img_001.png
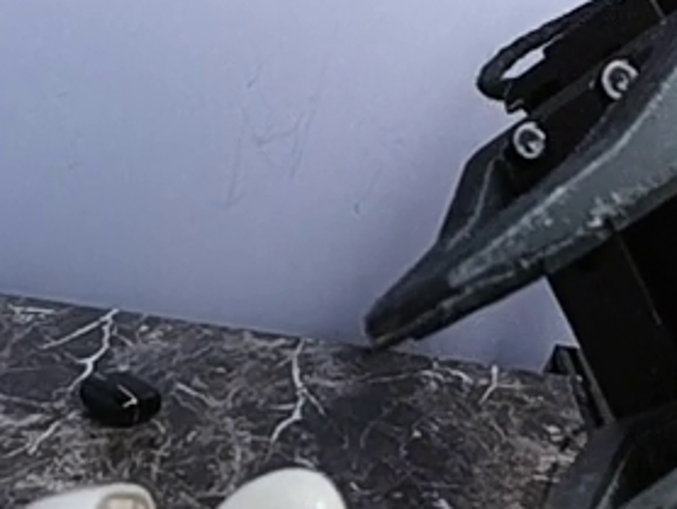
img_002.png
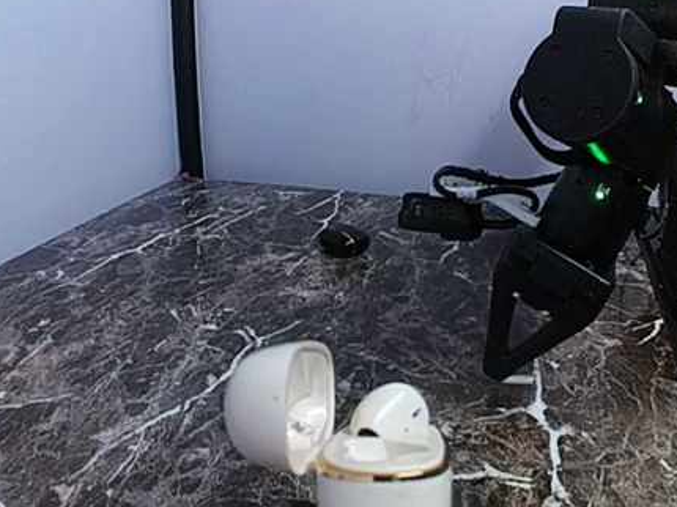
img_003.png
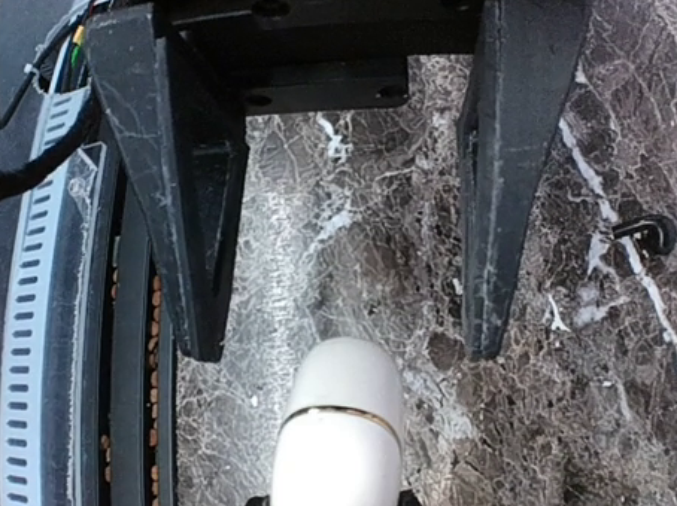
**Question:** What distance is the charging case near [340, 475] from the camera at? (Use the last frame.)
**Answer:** Around 2.9 in.

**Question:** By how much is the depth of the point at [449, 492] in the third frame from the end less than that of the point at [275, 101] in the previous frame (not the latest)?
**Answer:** 14.5 in.

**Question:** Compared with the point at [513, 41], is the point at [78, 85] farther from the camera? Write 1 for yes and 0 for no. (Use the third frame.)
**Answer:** 1

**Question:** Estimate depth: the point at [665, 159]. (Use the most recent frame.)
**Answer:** Around 8.5 in.

